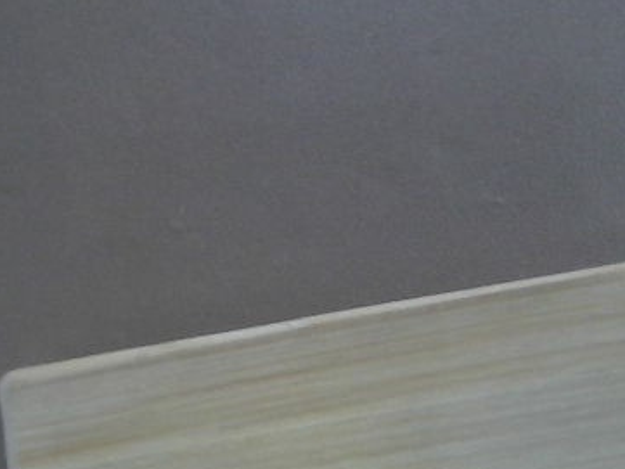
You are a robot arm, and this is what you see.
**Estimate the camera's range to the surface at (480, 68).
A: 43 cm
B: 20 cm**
B

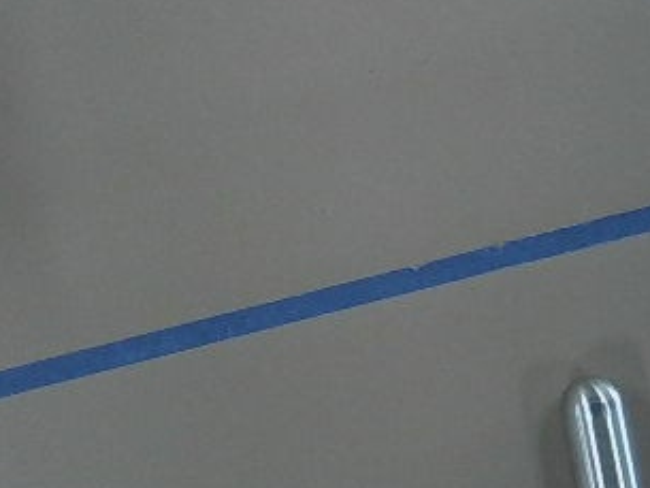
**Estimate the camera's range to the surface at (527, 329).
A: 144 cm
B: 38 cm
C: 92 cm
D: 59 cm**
B

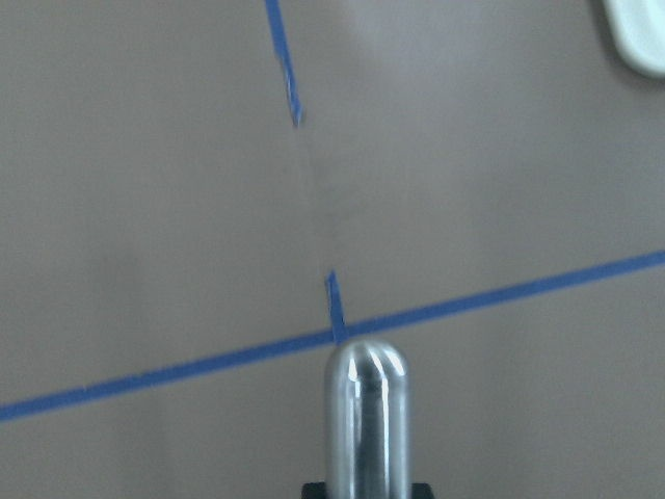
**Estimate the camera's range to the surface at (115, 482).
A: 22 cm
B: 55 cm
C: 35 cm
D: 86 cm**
C

